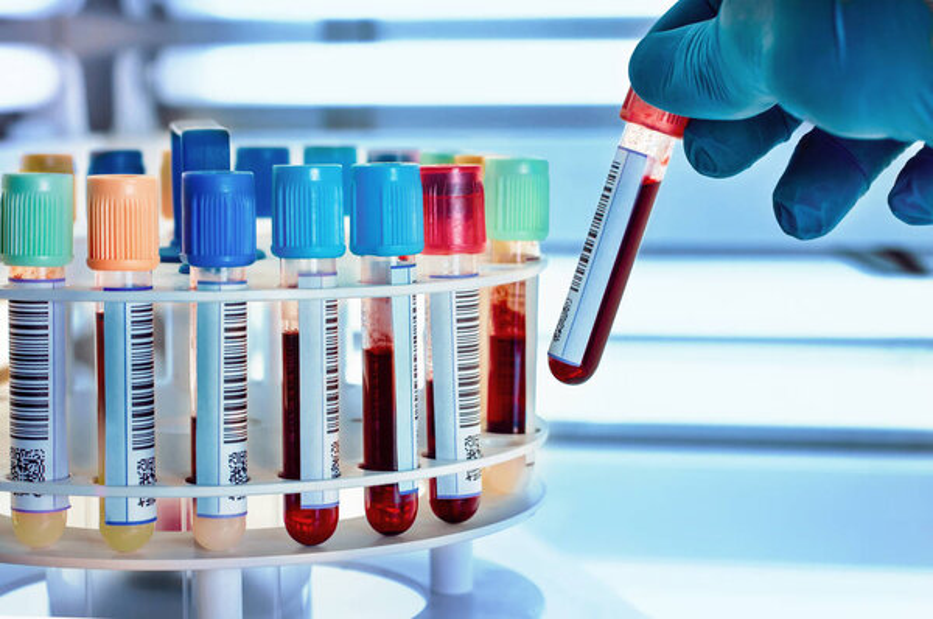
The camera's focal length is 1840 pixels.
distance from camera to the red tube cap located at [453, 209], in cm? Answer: 52.3 cm.
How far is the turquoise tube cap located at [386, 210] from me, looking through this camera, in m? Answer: 0.502 m.
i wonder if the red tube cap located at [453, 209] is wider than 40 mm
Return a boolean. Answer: False
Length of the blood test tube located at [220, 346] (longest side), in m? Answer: 0.101 m.
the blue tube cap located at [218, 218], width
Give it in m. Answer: 0.019 m.
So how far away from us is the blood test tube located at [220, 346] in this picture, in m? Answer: 0.492 m.
